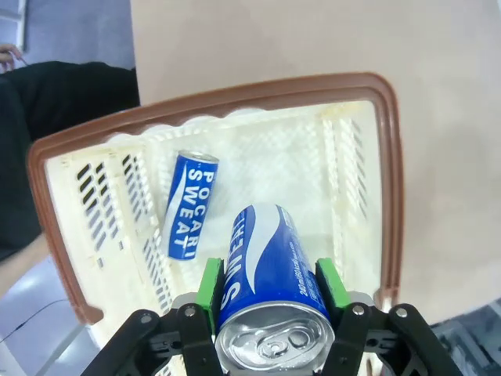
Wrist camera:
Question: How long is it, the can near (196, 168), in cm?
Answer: It's 13.5 centimeters long.

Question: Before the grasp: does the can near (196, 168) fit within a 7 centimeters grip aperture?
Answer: Yes

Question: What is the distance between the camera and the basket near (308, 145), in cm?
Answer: It's 34.3 centimeters away.

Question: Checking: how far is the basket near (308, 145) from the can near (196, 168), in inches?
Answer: My estimate is 5.5 inches.

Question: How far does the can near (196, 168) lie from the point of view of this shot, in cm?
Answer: I'd say 31.6 centimeters.

